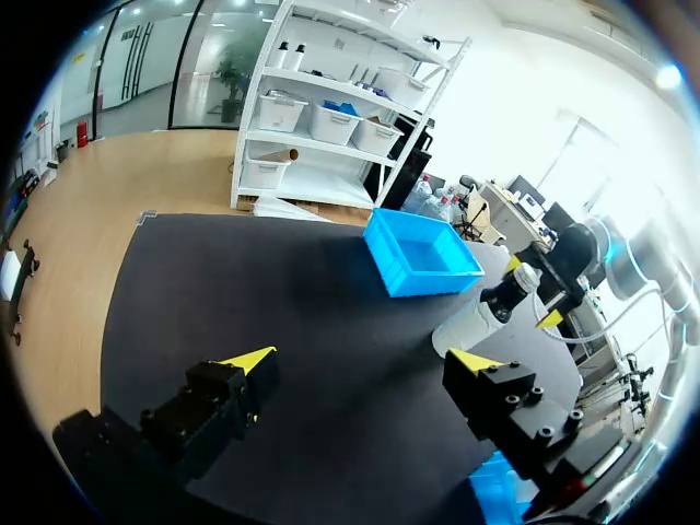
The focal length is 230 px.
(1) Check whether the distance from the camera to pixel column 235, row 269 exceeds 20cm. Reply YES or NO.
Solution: YES
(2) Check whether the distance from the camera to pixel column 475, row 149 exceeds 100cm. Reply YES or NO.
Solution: YES
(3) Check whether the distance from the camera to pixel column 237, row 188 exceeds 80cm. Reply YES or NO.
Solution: YES
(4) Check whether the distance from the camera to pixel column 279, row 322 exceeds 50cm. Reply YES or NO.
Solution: NO
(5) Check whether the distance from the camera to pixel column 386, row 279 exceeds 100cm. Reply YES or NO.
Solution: NO
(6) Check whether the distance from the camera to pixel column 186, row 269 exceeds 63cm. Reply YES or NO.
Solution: NO
